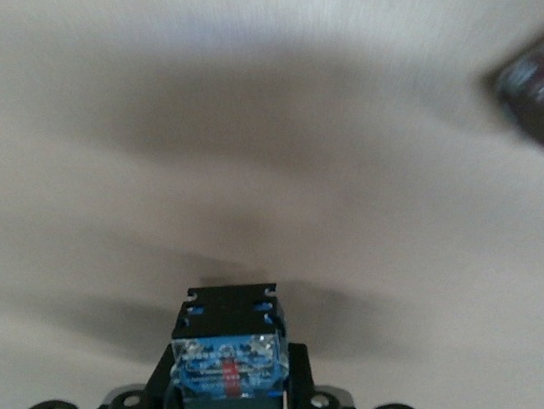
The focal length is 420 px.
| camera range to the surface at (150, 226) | 15.3 cm |
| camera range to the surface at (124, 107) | 13.9 cm |
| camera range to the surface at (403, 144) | 14.1 cm |
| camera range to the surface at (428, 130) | 13.9 cm |
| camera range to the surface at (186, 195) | 14.9 cm |
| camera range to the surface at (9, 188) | 14.9 cm |
